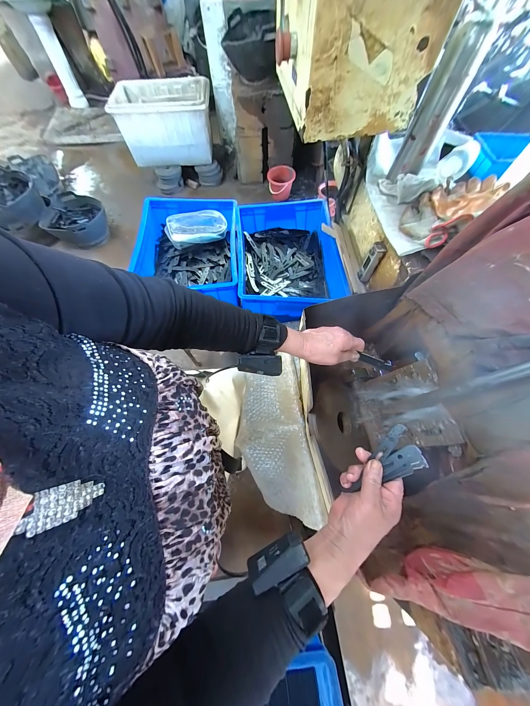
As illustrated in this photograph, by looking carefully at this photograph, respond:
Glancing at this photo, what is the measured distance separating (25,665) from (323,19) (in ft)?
2.104

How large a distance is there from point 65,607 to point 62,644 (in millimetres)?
19

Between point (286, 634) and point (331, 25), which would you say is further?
point (331, 25)

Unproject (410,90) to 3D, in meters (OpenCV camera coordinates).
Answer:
(0.240, -0.434, 0.376)

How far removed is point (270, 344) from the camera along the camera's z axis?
36.5 centimetres

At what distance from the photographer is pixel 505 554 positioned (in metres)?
0.305

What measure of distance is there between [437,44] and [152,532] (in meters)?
0.696

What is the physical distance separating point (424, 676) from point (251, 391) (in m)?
1.301

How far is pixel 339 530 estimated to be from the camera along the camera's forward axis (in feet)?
0.939

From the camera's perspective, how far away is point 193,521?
19.0 centimetres

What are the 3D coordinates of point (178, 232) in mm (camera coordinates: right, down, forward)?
(-284, -395, 742)

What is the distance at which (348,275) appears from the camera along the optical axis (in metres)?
0.604

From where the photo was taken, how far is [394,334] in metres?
0.512

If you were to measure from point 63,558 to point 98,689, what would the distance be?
9.0cm

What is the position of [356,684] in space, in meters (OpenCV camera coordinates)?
(0.340, 1.232, 0.844)

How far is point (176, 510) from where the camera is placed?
7.36 inches

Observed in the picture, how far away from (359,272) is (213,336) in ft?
1.658

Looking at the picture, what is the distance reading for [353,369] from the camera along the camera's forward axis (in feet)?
1.858

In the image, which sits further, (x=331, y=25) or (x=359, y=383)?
(x=359, y=383)

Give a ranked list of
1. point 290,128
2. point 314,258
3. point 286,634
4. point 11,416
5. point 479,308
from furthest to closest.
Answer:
point 290,128 → point 314,258 → point 479,308 → point 286,634 → point 11,416

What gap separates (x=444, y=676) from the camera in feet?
2.794

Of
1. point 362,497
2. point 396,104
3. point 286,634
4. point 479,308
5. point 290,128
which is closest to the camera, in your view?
point 286,634
